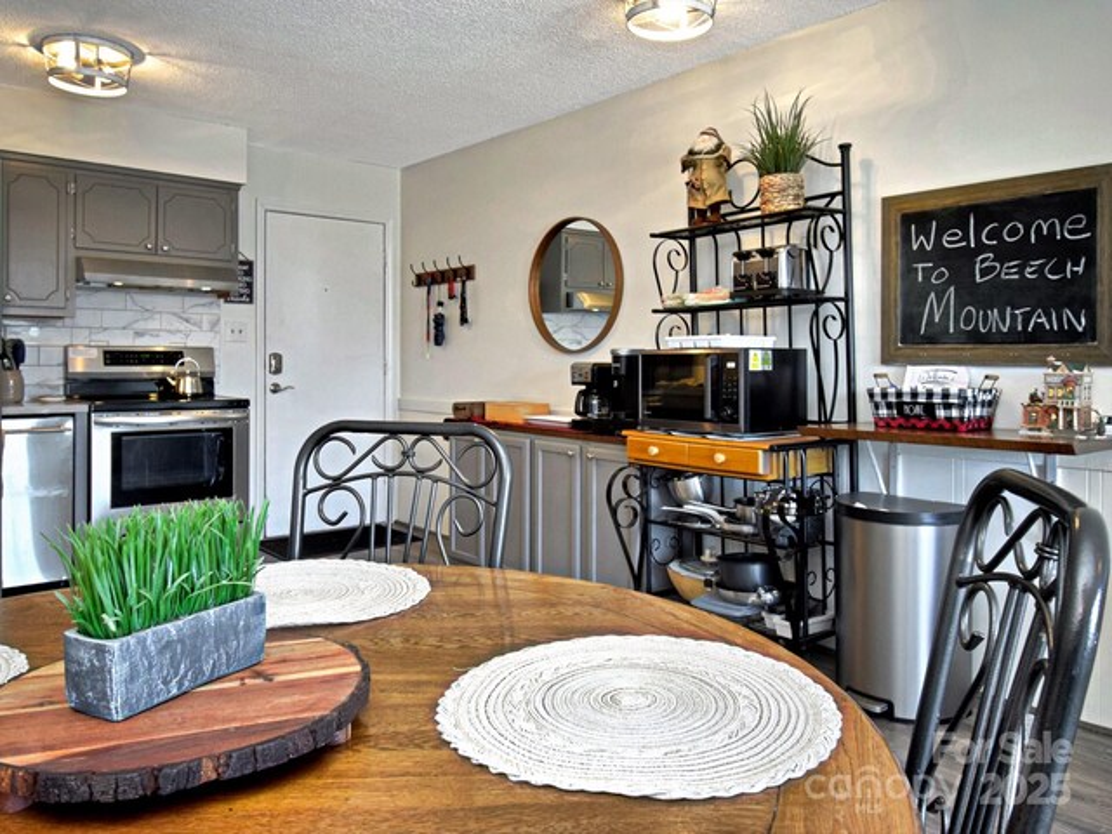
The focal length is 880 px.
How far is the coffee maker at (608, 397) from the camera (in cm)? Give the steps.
Edges: (604, 361), (604, 433)
Real span: about 31.9 cm
Span in the image = 433 - 361 = 72 px
Distance = focal length * real span / span in the image = 880 * 31.9 / 72 = 389.9 cm
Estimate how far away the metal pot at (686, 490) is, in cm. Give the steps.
Edges: (669, 488), (704, 488)
Real span: about 13.7 cm
Span in the image = 704 - 669 = 35 px
Distance = focal length * real span / span in the image = 880 * 13.7 / 35 = 344.5 cm
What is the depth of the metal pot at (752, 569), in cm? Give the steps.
Edges: (715, 572), (780, 572)
Real span: about 23.0 cm
Span in the image = 780 - 715 = 65 px
Distance = focal length * real span / span in the image = 880 * 23.0 / 65 = 311.4 cm
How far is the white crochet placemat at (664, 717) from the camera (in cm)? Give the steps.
Edges: (435, 717), (843, 717)
Real span: about 40.2 cm
Span in the image = 843 - 435 = 408 px
Distance = focal length * real span / span in the image = 880 * 40.2 / 408 = 86.7 cm
